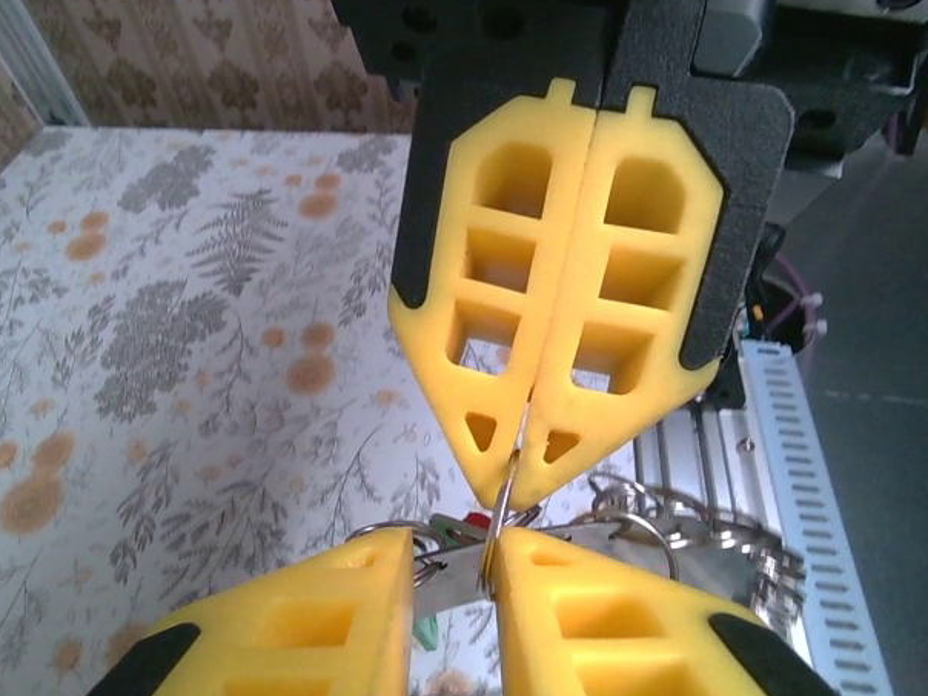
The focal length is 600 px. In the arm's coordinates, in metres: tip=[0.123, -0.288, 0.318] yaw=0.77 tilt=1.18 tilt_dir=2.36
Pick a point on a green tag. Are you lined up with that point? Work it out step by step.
Green tag: pixel (429, 630)
Where the gripper would land if it went straight down: below the image
Offset right in the image: about -0.031 m
Offset up in the image: about 0.070 m
Image right, in the arm's axes = (cos(yaw), sin(yaw)) = (cos(0.77), sin(0.77)) = (0.718, 0.696)
Image up, in the arm's axes = (-sin(yaw), cos(yaw)) = (-0.696, 0.718)
Move = offset right * image right + offset up * image up = -0.031 * (0.718, 0.696) + 0.070 * (-0.696, 0.718) = (-0.071, 0.029) m
Goal = tip + move = (0.123, -0.288) + (-0.071, 0.029) = (0.052, -0.259) m
Length of the move = sqrt((-0.071)^2 + 0.029^2) = 0.077 m
Lined up (within 0.02 m)? 0.077 >= 0.02, so no
